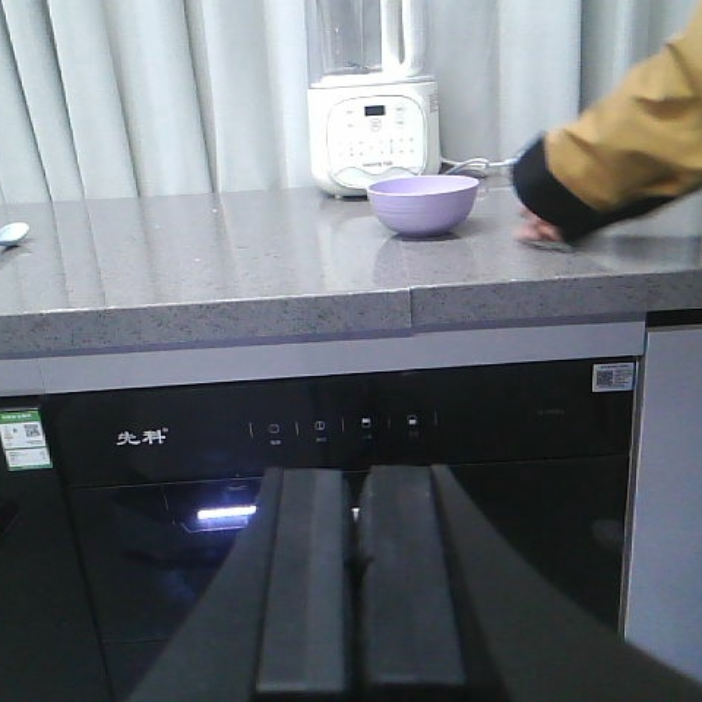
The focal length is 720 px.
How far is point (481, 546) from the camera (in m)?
0.094
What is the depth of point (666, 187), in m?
0.654
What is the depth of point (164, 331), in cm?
69.5
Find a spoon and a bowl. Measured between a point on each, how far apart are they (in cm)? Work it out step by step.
Spoon: at (2, 239), depth ≈ 94.5 cm
Bowl: at (424, 202), depth ≈ 81.6 cm
Difference across the image ≈ 53.5 cm
Depth difference = 94.5 - 81.6 = 12.9 cm
Distance = √(difference across the image² + depth difference²) = √(53.5² + 12.9²) = 55.0 cm
